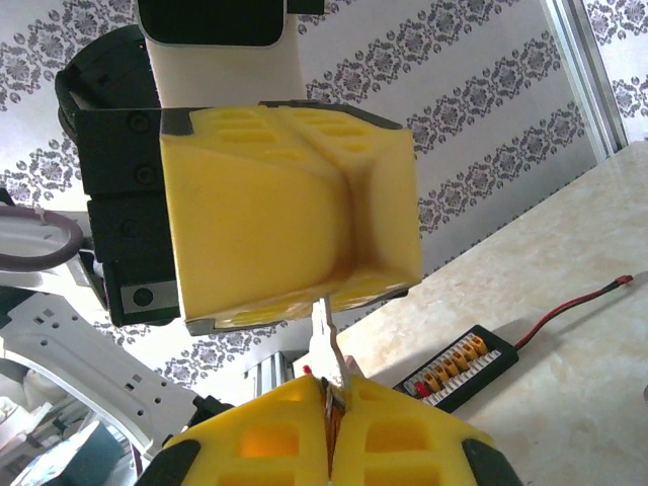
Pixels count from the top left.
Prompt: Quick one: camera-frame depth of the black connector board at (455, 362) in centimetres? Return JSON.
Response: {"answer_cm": 45.3}

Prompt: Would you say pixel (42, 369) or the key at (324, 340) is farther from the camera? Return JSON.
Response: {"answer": "pixel (42, 369)"}

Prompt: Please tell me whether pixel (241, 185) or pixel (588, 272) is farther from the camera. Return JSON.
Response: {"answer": "pixel (588, 272)"}

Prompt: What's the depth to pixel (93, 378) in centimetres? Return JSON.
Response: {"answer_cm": 36.5}

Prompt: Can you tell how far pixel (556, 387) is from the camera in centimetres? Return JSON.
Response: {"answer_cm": 38.2}

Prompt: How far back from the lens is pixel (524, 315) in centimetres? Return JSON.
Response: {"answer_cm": 48.4}

